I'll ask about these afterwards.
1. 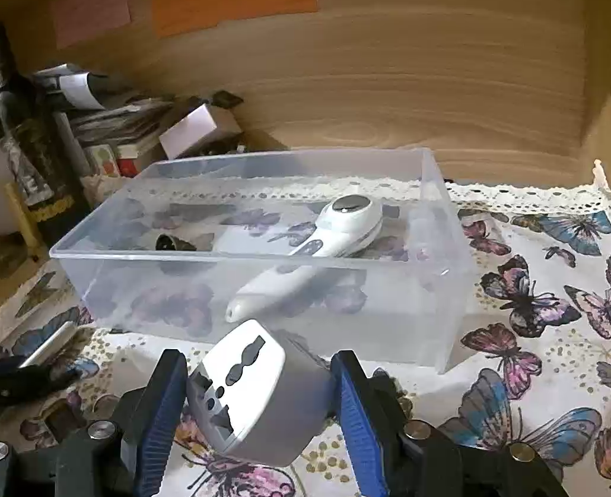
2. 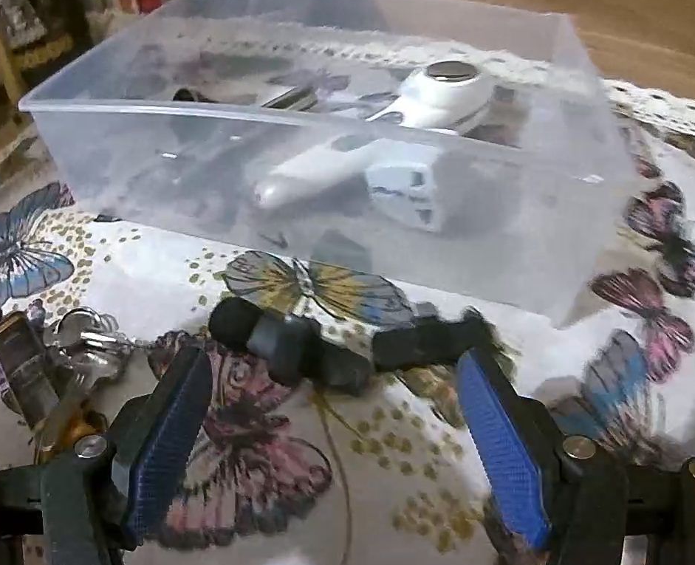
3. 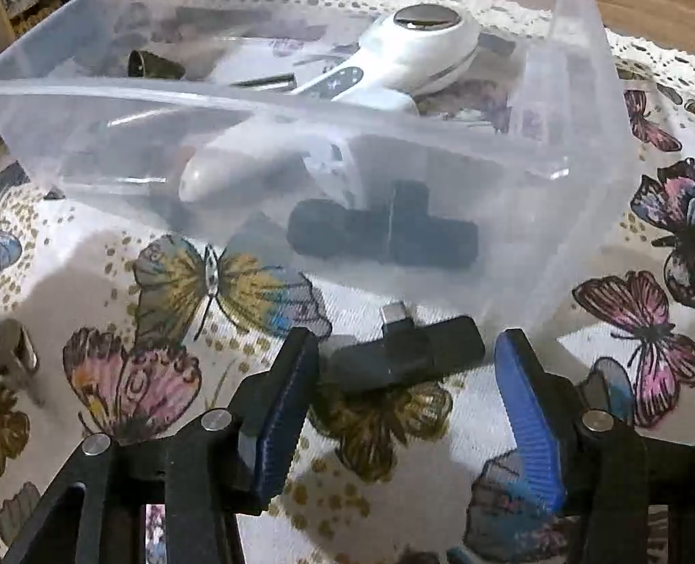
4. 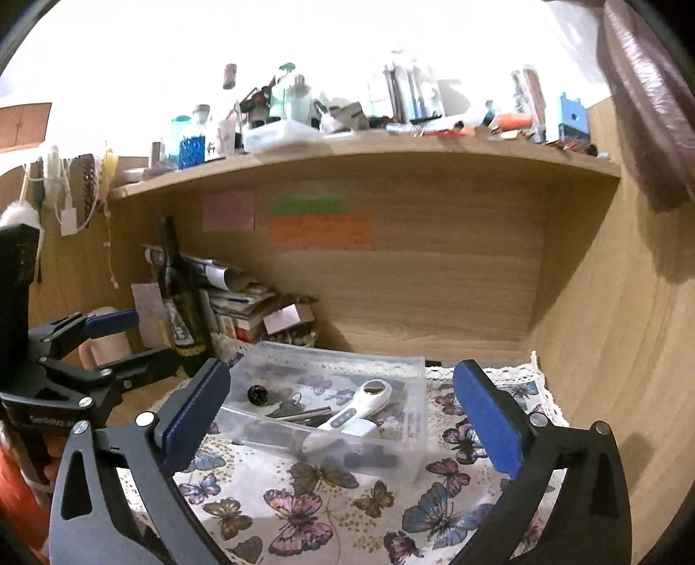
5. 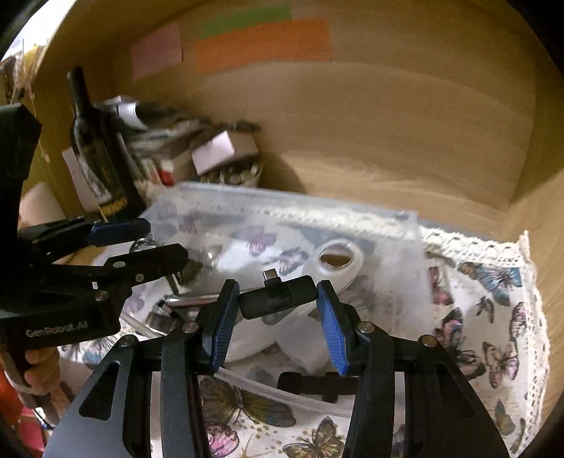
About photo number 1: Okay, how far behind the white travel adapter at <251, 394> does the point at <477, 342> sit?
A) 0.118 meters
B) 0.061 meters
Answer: A) 0.118 meters
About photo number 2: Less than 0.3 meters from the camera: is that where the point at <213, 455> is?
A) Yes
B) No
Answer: A) Yes
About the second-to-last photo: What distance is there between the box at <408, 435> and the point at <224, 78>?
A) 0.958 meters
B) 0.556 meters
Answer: B) 0.556 meters
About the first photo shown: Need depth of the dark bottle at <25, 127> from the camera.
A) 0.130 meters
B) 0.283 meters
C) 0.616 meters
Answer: B) 0.283 meters
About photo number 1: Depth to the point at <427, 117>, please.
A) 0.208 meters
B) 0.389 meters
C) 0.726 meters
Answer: B) 0.389 meters
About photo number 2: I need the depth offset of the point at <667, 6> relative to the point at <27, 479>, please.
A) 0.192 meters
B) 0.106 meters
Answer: A) 0.192 meters
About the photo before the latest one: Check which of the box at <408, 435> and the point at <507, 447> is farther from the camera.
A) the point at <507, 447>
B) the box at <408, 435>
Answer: B) the box at <408, 435>
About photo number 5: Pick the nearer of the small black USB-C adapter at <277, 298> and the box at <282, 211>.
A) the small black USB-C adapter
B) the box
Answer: A) the small black USB-C adapter
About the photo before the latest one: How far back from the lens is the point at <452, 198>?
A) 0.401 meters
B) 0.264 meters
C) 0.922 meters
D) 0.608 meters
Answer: A) 0.401 meters
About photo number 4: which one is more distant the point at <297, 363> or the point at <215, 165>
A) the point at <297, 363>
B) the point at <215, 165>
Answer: A) the point at <297, 363>
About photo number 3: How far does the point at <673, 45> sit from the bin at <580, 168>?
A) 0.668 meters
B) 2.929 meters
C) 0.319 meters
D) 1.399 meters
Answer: C) 0.319 meters
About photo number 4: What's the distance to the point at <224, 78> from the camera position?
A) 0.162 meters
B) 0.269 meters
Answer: B) 0.269 meters
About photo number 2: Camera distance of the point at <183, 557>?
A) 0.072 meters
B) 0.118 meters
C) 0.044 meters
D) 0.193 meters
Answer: B) 0.118 meters
